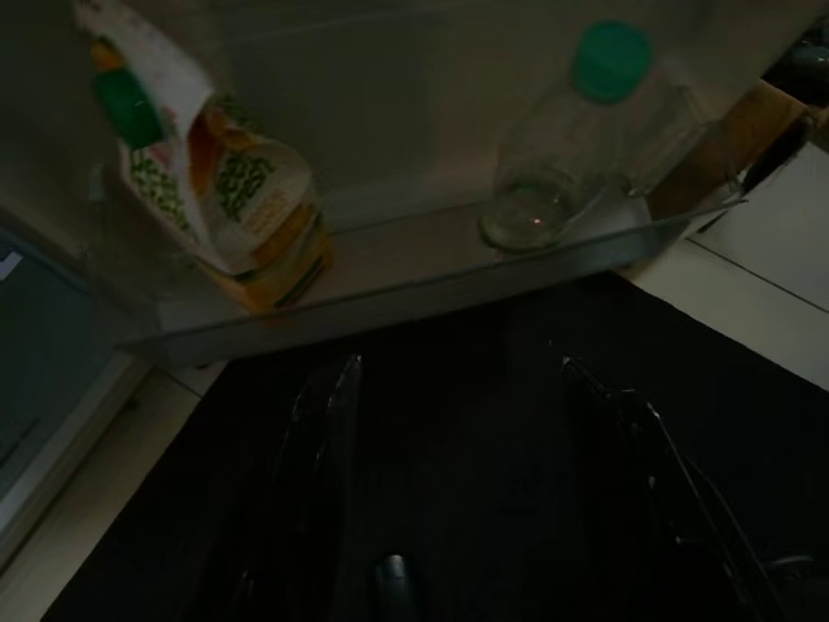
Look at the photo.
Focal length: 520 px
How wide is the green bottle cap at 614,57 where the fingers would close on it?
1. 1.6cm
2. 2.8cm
2
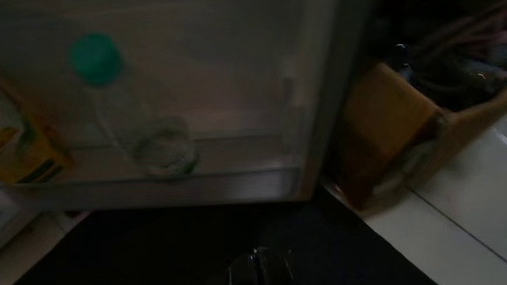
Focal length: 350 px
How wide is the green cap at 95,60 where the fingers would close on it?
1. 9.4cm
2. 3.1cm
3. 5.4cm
2
